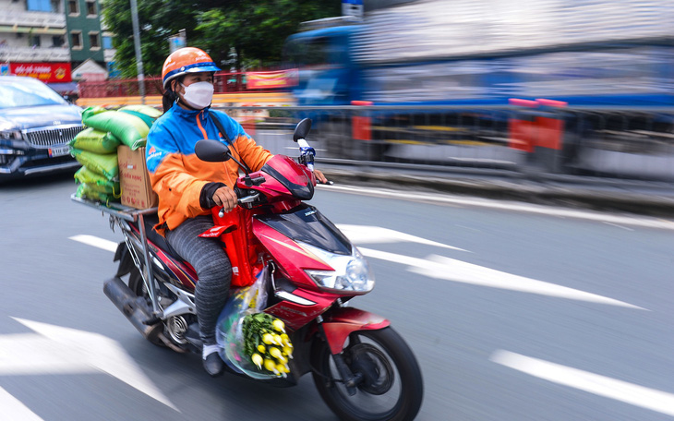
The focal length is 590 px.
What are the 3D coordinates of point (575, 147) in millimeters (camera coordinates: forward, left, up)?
(6719, -2723, 722)

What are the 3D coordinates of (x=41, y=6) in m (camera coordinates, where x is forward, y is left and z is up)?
(48.94, 24.59, 16.92)

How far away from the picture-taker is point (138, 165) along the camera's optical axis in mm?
3277

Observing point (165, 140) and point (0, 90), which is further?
point (0, 90)

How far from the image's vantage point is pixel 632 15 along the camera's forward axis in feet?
29.1

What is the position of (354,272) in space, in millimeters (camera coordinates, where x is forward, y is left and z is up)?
(2562, -74, -271)

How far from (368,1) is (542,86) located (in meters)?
4.04

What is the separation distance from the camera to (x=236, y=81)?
68.7 feet

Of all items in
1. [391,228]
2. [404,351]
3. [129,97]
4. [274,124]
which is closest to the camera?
[404,351]

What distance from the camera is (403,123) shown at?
325 inches

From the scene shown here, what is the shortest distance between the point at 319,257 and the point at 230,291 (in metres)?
0.66

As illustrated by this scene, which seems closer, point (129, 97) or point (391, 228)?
point (391, 228)

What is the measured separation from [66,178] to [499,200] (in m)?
7.10

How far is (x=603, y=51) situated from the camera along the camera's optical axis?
30.2 feet

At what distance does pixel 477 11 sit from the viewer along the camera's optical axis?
34.2 ft

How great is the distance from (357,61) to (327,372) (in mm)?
10551

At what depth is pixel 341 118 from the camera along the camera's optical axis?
9016 millimetres

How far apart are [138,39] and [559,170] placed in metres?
24.2

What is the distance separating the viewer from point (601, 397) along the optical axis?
2965 mm

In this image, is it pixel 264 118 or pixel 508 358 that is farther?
pixel 264 118

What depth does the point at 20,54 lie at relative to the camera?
157 ft

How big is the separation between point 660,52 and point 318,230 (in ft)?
26.7

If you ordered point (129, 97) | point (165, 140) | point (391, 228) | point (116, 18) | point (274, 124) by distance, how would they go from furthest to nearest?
point (116, 18), point (129, 97), point (274, 124), point (391, 228), point (165, 140)
